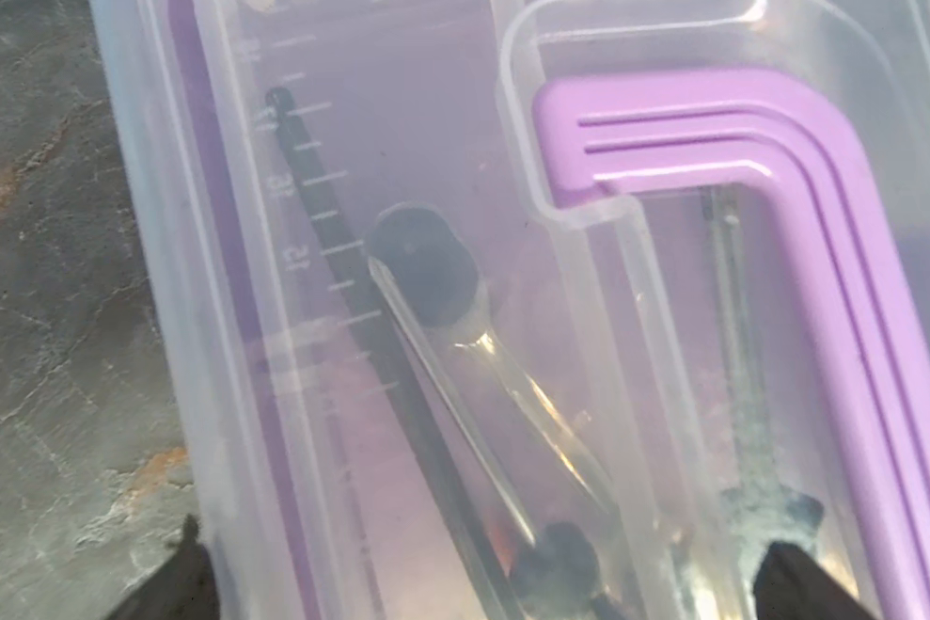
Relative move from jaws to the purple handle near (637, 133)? 30 millimeters right, 51 millimeters up and 45 millimeters forward in the hand's frame.
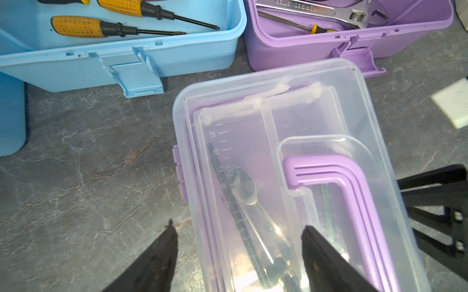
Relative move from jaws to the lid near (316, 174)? 54 millimeters right, 21 millimeters up and 27 millimeters forward in the hand's frame.
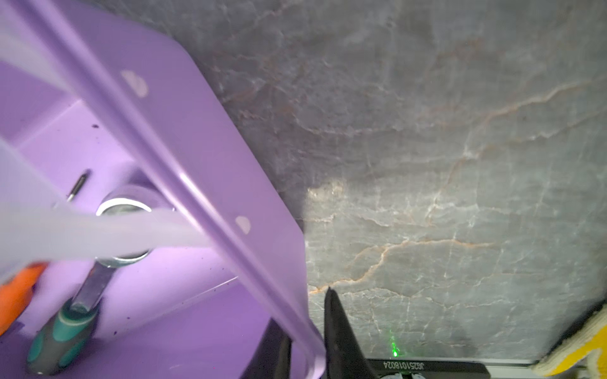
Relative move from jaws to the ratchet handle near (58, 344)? 187 millimeters left, 84 millimeters down and 29 millimeters forward in the hand's frame.
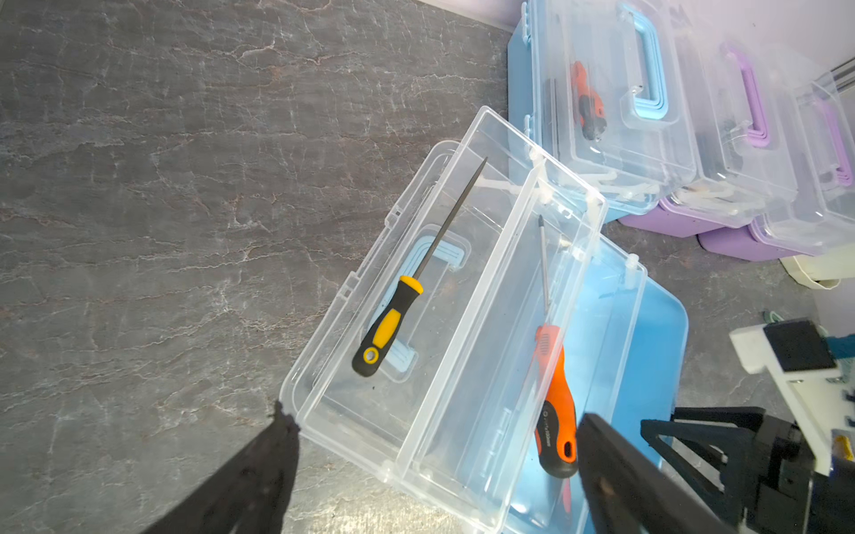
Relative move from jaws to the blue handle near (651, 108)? 222 millimeters right, 83 millimeters up and 269 millimeters forward in the hand's frame.
